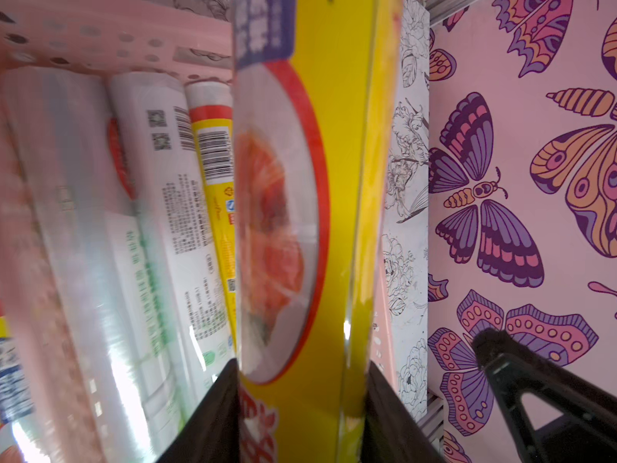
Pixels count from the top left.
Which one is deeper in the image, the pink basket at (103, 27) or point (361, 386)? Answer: the pink basket at (103, 27)
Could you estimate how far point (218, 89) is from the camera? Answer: 18.9 cm
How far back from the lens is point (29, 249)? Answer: 13.8 cm
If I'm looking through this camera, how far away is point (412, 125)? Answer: 43.5 cm
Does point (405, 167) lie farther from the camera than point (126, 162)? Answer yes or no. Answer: yes
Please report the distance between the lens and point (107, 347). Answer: 15.0 cm
